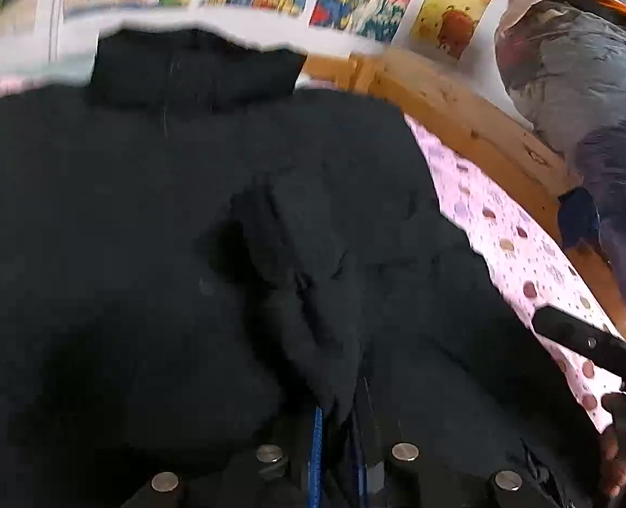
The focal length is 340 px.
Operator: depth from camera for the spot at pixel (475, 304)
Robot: 24 cm
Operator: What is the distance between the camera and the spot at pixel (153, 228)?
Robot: 19 cm
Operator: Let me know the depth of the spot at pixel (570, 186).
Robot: 45 cm
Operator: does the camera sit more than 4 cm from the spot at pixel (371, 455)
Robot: yes
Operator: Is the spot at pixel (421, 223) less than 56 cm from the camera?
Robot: yes
